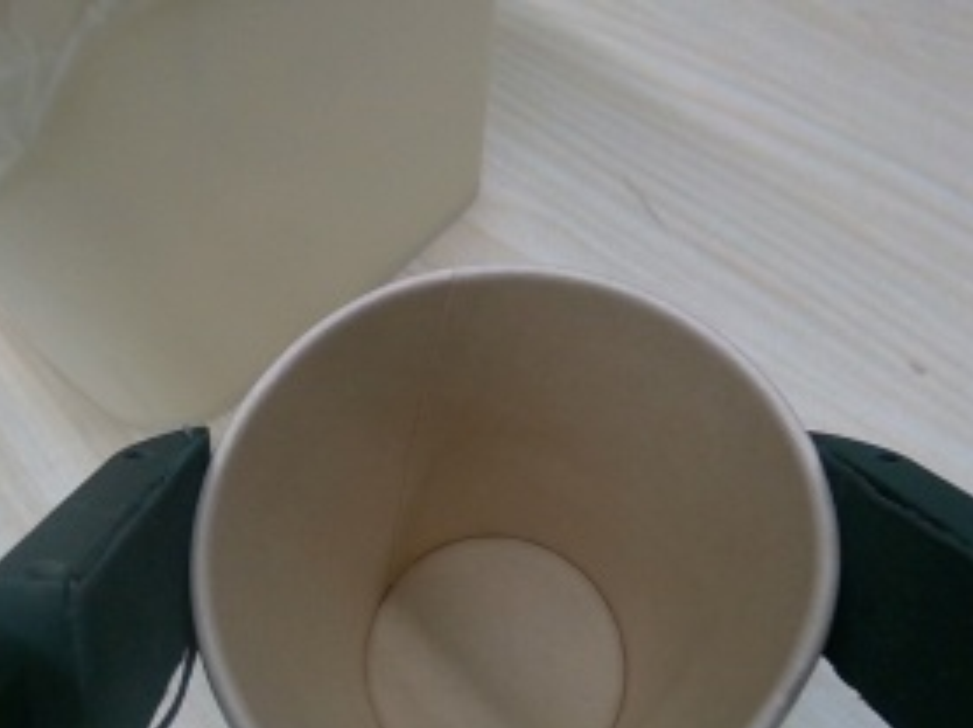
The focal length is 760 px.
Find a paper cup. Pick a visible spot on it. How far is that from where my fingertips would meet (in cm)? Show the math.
Where the fingertips would meet: pixel (488, 478), depth ~ 11.2 cm
Paper cup: pixel (516, 551), depth ~ 16.3 cm
Ahead = object depth - fingertip depth = 16.3 - 11.2 = 5.1 cm
Right of the fingertips ~ 1.0 cm
Down from the fingertips ~ 1.9 cm
Total distance = sqrt(ahead**2 + right**2 + down**2) = sqrt(5.1**2 + 1.0**2 + 1.9**2) = 5.5 cm
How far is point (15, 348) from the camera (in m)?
0.21
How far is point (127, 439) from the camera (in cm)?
19.9
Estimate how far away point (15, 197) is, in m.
0.12
